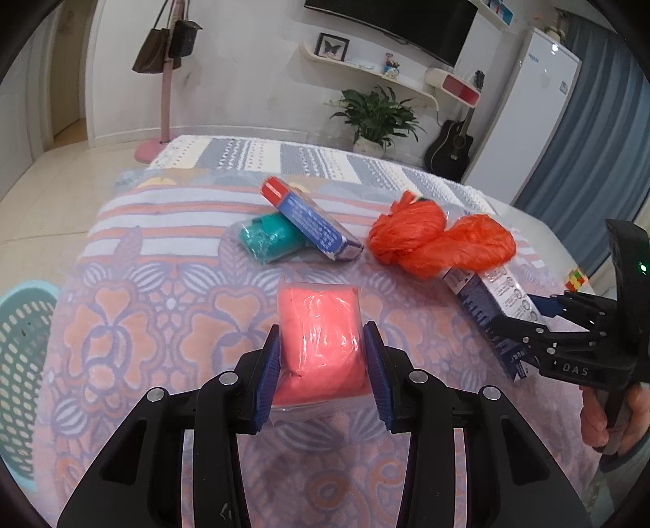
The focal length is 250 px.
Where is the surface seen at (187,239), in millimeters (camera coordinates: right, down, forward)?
(-116, -25, 188)

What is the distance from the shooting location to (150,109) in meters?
1.01

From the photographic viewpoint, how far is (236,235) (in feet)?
0.68

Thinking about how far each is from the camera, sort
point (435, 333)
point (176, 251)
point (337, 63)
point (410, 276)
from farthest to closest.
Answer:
point (337, 63)
point (410, 276)
point (435, 333)
point (176, 251)

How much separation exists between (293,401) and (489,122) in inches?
93.72

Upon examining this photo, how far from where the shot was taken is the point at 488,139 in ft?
4.69

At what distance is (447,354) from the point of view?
7.26 inches

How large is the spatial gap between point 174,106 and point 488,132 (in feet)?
7.18

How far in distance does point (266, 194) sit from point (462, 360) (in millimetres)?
219

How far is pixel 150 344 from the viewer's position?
0.408ft

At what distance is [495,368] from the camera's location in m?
0.18

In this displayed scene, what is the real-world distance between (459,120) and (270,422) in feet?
7.25

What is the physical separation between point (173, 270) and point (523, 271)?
477 millimetres

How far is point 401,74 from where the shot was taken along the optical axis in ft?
4.03

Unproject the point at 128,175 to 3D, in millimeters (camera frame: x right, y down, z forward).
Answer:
(-247, -118, 228)

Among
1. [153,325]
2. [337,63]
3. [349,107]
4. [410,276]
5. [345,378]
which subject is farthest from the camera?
[349,107]

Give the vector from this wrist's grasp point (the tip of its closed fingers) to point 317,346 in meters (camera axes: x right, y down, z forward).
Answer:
(-0.003, -0.002, -0.028)

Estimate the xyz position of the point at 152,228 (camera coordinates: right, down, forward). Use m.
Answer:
(-0.155, -0.036, 0.185)

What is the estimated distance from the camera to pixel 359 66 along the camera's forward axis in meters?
1.08

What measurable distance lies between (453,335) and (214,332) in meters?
0.20

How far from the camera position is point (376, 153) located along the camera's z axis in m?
1.39

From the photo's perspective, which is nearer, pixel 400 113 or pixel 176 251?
pixel 176 251

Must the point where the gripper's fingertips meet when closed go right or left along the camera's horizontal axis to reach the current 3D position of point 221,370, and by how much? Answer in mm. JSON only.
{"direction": "left", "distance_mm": 61}

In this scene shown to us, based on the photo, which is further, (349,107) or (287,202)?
(349,107)

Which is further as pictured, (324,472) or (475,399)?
(324,472)

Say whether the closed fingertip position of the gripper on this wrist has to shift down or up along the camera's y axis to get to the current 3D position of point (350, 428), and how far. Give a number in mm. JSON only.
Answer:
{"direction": "down", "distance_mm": 60}

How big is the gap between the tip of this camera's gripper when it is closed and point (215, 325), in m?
0.07
